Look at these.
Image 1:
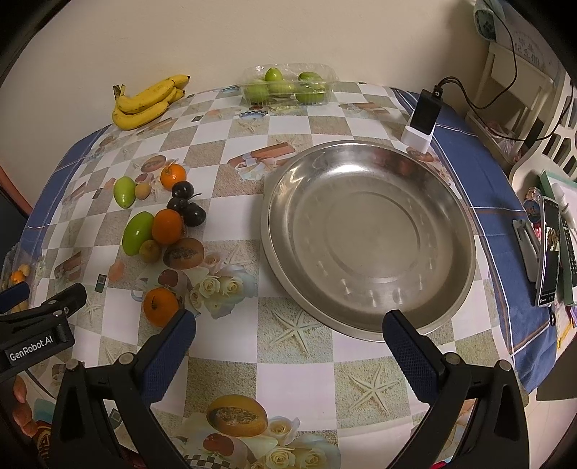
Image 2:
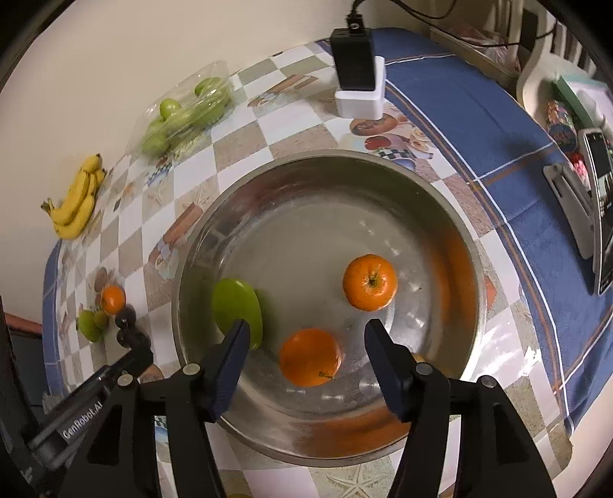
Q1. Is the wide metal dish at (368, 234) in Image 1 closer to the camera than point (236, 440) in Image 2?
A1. No.

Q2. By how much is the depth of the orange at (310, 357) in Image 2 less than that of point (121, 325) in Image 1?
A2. 5.1 centimeters.

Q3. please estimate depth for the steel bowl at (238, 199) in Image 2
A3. 18.9 centimeters.

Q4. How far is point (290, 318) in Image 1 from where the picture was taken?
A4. 19.1 centimeters.

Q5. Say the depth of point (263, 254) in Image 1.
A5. 22.1 centimeters.

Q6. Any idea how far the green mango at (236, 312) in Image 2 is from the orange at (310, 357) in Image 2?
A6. 6.0 centimeters.

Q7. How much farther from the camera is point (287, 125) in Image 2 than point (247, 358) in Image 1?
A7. 6.1 centimeters.

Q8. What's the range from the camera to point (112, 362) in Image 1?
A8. 16.5 centimeters.

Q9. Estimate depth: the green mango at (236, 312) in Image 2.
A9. 15.9 centimeters.

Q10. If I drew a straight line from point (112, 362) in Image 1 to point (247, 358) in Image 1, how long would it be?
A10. 16.4 centimeters.

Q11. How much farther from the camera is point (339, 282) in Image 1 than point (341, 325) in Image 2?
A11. 3.6 centimeters.

